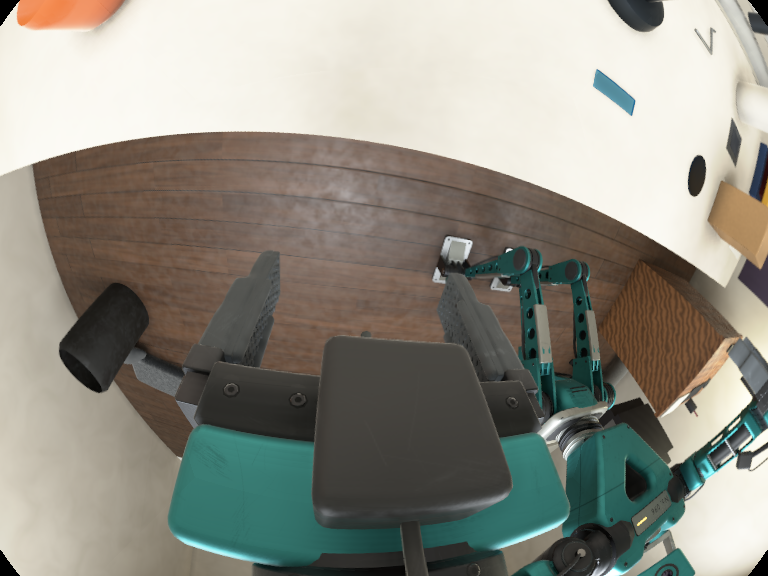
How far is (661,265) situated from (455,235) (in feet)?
5.276

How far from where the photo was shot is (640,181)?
0.223 meters

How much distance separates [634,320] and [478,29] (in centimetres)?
178.7

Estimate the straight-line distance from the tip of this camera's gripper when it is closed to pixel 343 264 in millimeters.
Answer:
942

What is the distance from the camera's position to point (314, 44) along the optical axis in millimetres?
153

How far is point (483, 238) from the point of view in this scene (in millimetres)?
1060

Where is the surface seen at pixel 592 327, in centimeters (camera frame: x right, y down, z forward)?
(56.6, 10.7, 60.8)

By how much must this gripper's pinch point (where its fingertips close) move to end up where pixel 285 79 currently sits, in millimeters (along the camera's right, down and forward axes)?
(-65, -160, 9)

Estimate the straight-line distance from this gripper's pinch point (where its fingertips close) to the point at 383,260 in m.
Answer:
0.935

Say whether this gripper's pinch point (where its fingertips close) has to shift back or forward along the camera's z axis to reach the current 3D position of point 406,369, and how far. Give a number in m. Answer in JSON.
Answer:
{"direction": "back", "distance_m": 0.107}

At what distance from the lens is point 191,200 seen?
0.865 metres

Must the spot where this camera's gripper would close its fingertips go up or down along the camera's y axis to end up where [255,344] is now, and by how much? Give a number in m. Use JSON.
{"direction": "down", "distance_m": 0.027}

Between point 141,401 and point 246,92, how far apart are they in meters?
2.759

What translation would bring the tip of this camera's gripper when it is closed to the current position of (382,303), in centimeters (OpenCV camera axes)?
(0.5, 7.0, 104.9)

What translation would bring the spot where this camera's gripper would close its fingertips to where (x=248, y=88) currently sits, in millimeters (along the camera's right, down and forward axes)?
(-97, -157, 8)

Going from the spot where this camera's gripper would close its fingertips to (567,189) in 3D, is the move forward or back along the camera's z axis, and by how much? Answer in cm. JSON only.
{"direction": "forward", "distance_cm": 7.5}

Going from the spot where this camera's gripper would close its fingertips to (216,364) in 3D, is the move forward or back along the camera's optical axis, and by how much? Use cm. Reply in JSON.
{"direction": "back", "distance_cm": 9.2}

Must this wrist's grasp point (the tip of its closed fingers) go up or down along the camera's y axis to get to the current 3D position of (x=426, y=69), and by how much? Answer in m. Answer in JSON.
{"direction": "up", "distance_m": 0.168}

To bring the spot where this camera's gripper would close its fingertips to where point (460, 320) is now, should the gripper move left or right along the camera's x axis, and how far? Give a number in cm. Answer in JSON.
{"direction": "right", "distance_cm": 5.0}

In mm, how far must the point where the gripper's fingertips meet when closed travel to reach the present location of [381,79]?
159
